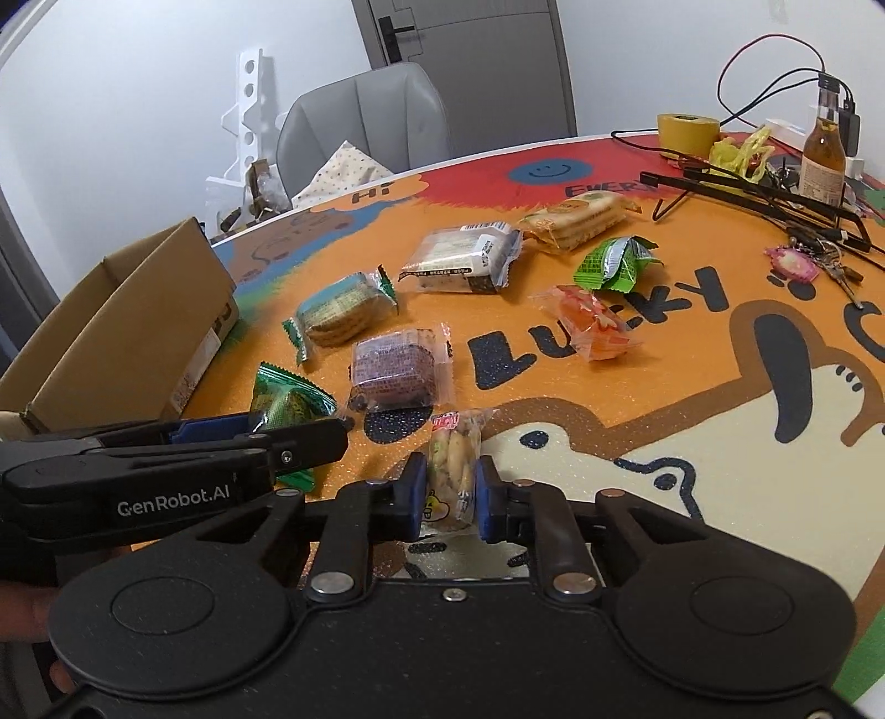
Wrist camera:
Question: If sunlight bounced off a mirror at the white cracker packet at pixel 462,260 and landed on the light green packet at pixel 614,266, which way in the frame would the reflected light travel, right or left?
Answer: right

Question: Splitting the image with a vertical line between the orange packet at pixel 591,327 and the purple packet at pixel 396,364, is the orange packet at pixel 591,327 in the left or right part?
Answer: right

Question: Is the orange packet at pixel 591,327 closer to the image's left edge than to its right edge?
Answer: no

Question: To slide the yellow tape roll toward the centre of the photo, which side of it should I push, left or right?
Answer: right

Question: Panning a tight window horizontally from the white cracker packet at pixel 462,260 toward the light green packet at pixel 614,266: is that a pan to the right or left?
Answer: right

Question: If the yellow tape roll were nudged slightly to the right from the camera's view, would the yellow tape roll and the teal cracker packet at pixel 341,309 end up further apart or closer together?
Answer: further apart

